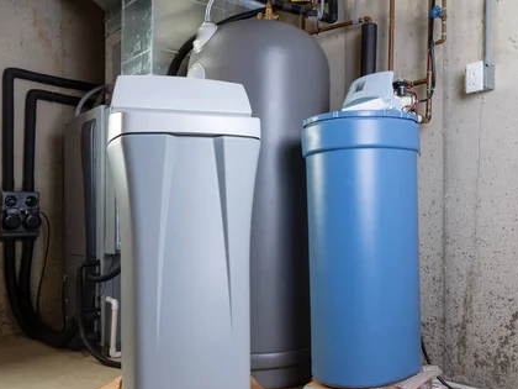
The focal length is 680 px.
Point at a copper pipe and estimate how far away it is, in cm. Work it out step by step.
Location: (338, 25)
Opposite edges: (307, 32), (371, 19)
Span in pixels = √((371 - 307)² + (32 - 19)²) = 65 px
Real span ≈ 28.6 cm
Distance from the camera = focal length · real span / span in pixels = 680 · 28.6 / 65 = 299.2 cm
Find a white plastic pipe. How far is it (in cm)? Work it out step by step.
Location: (114, 326)
Opposite edges: (111, 296), (114, 357)
Span in pixels = √((114 - 111)² + (357 - 296)²) = 61 px
Real span ≈ 27.0 cm
Distance from the camera = focal length · real span / span in pixels = 680 · 27.0 / 61 = 301.0 cm
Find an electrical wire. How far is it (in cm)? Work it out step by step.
Location: (45, 263)
Opposite edges: (38, 316), (47, 215)
Span in pixels = √((47 - 38)² + (316 - 215)²) = 101 px
Real span ≈ 57.0 cm
Distance from the camera = focal length · real span / span in pixels = 680 · 57.0 / 101 = 383.8 cm
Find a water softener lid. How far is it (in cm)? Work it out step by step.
Location: (180, 108)
Opposite edges: (112, 103), (258, 119)
Span in pixels = √((258 - 112)² + (119 - 103)²) = 147 px
Real span ≈ 40.8 cm
Distance from the camera = focal length · real span / span in pixels = 680 · 40.8 / 147 = 188.7 cm
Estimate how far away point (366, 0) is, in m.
2.965
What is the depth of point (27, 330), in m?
3.587
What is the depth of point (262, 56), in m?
2.647
